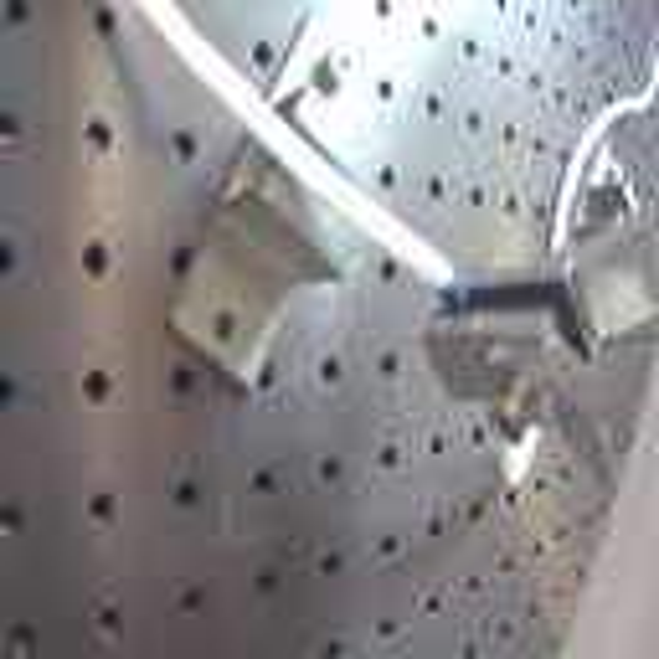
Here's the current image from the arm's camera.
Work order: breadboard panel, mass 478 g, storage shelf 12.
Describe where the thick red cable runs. The thick cable is white, not red.
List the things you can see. Perforated metal plate, metal brackets, white cables, a metal fitting
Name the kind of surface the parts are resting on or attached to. A metal plate with a grid of holes
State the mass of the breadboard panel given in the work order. The work order gives the panel's mass as 478 g.
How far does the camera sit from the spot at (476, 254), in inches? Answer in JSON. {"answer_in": 8.8}
